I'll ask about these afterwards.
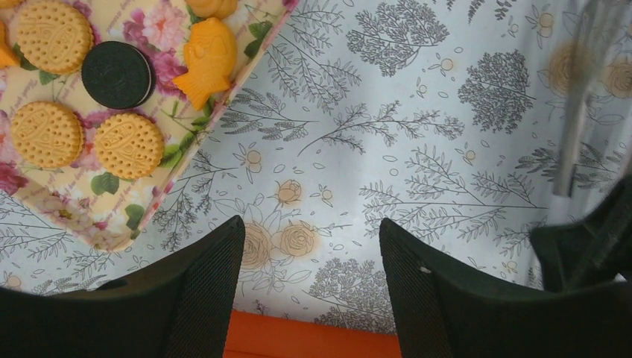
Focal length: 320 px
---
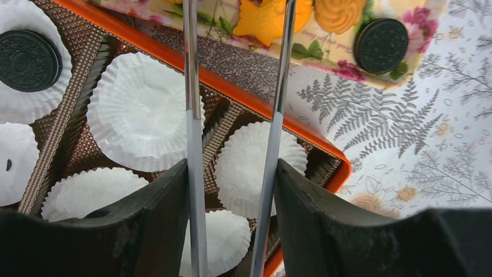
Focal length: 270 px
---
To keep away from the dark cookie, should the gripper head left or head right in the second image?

left

